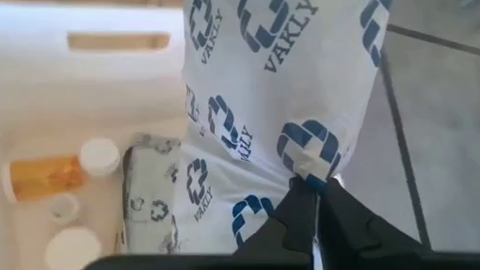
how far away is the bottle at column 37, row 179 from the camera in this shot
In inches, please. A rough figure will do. Estimated at 14in.
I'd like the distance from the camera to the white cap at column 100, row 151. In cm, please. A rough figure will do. Approximately 35cm.
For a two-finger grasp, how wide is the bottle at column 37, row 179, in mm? About 42mm, judging by the image.
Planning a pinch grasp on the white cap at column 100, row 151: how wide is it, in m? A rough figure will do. It's about 0.04m across.
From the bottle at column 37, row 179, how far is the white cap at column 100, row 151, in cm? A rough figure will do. About 8cm, straight-line.
